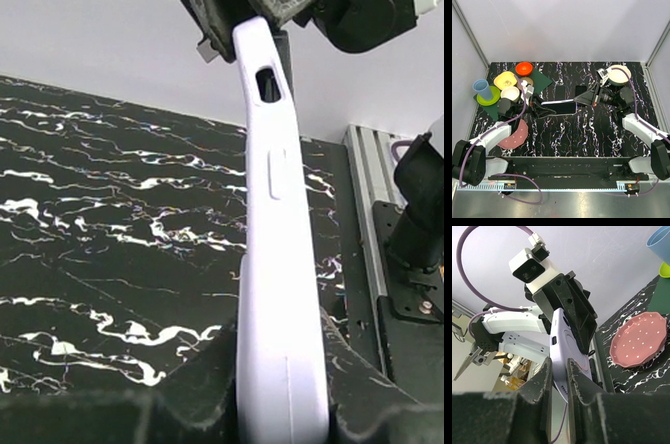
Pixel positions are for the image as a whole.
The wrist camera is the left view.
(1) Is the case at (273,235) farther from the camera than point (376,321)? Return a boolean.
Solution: false
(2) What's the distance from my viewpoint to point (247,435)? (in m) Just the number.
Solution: 0.073
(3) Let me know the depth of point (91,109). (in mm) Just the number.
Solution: 733
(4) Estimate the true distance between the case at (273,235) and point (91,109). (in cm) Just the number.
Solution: 68.3
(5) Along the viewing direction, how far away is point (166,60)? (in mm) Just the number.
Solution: 793
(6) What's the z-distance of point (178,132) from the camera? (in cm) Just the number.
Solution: 72.8
